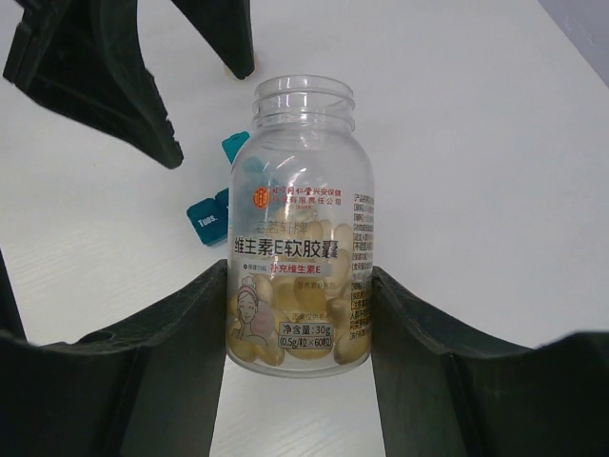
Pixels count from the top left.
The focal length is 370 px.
Operator: The length of the vial is what? Roughly is fine. Say it as you would aloud.
Robot: Nine centimetres
Operator: Would a 3 centimetres slot accommodate the vial widthwise?
Robot: No
Operator: The vial is how far from the camera? Roughly is fine. Say it as you would aloud.
Robot: Eleven centimetres
